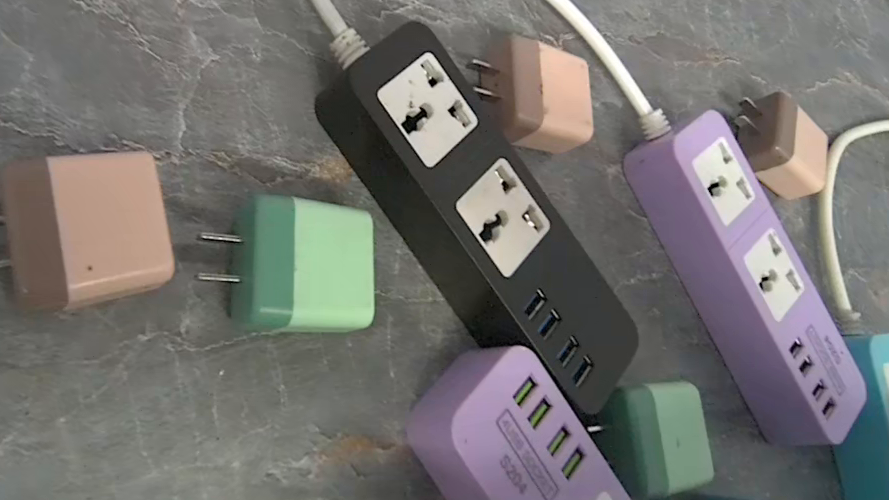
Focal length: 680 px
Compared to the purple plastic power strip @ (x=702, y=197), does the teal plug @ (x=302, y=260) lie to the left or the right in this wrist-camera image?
left
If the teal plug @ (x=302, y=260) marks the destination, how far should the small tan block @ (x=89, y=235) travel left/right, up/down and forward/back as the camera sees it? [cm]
right by 6.1 cm, down by 1.0 cm and forward by 2.8 cm
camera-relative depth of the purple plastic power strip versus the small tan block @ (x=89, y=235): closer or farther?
farther
